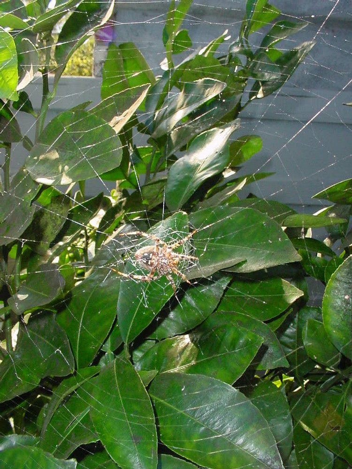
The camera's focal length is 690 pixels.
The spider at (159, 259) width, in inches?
About 1.3 inches.
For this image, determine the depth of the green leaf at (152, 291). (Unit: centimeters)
Its depth is about 33.7 centimeters.
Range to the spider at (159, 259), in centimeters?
Roughly 40.7 centimeters from the viewpoint.
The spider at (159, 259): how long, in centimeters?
About 5.0 centimeters.
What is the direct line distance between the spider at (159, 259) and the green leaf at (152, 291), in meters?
It comes to 0.071 meters.
